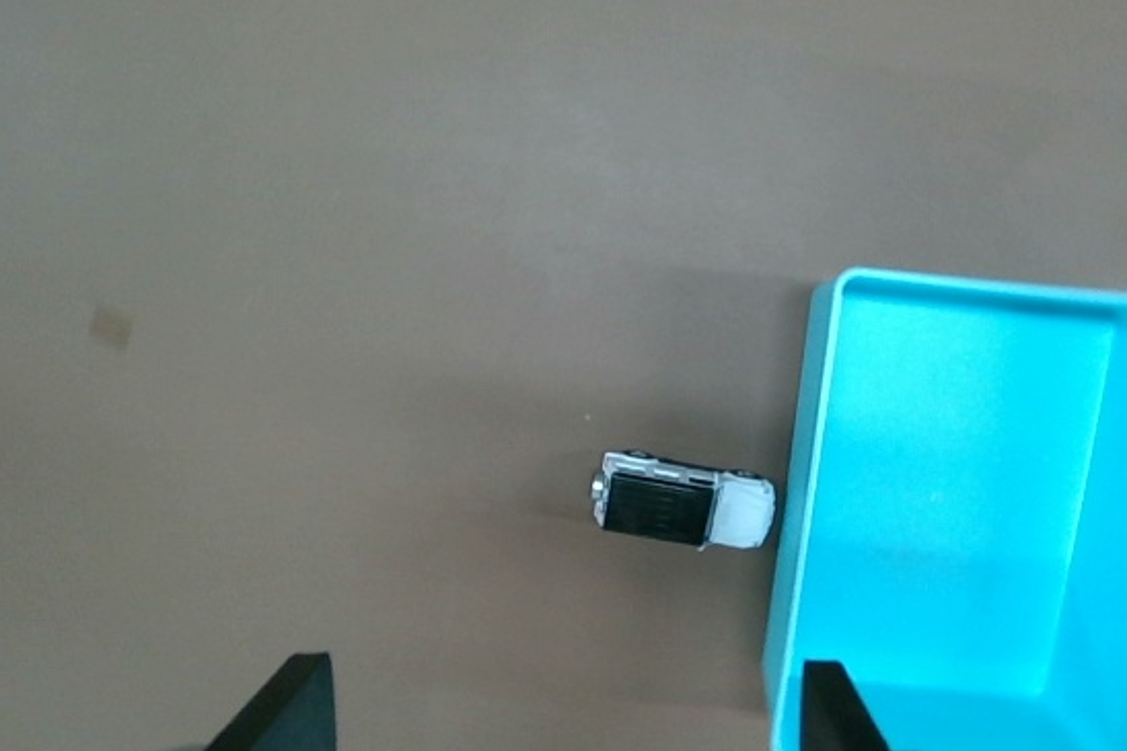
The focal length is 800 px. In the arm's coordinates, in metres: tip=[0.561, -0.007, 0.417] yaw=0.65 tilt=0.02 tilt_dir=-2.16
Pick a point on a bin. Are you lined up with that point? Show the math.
Bin: at (788, 575)
Going straight down, the gripper lands at: (618, 401)
Error right in the image ≈ 0.110 m
Error up in the image ≈ -0.104 m
Image right, in the arm's axes = (cos(yaw), sin(yaw)) = (cos(0.65), sin(0.65)) = (0.796, 0.605)
Image up, in the arm's axes = (-sin(yaw), cos(yaw)) = (-0.605, 0.796)
Move = error right · image right + error up · image up = 0.110 · (0.796, 0.605) + (-0.104) · (-0.605, 0.796) = (0.150, -0.016) m
New position = tip + move = (0.561, -0.007) + (0.150, -0.016) = (0.711, -0.023) m
Length of the move = √(0.150² + (-0.016)²) = 0.151 m
Lined up (within 0.02 m)? 0.151 ≥ 0.02, so no
